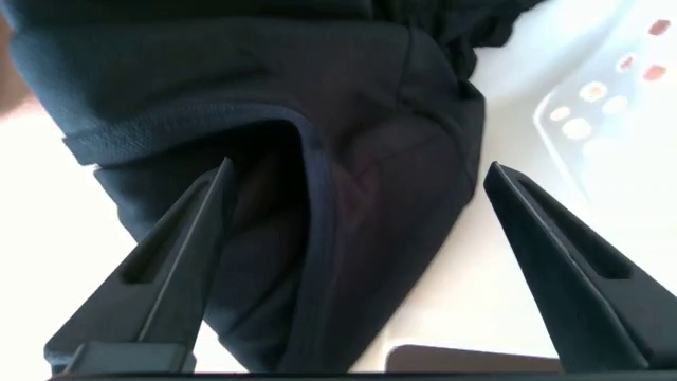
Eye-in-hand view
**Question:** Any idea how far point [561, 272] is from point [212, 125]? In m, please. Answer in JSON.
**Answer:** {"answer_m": 0.122}

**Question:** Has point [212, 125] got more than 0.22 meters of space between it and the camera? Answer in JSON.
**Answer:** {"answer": false}

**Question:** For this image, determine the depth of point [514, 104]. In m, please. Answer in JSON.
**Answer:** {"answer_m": 0.336}

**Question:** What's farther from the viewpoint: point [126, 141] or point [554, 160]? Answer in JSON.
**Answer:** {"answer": "point [554, 160]"}

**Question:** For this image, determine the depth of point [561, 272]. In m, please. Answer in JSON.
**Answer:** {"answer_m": 0.101}

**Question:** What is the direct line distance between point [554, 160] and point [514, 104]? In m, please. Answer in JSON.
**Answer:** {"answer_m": 0.092}

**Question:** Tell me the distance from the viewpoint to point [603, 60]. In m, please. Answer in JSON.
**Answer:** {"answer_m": 0.311}

